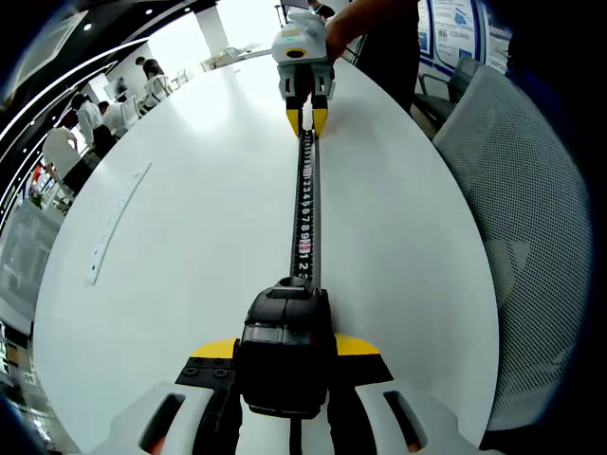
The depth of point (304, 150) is 0.272 meters.
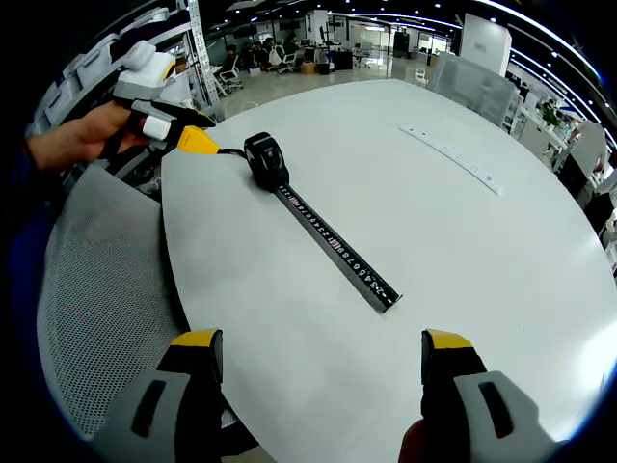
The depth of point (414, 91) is 0.668 meters.
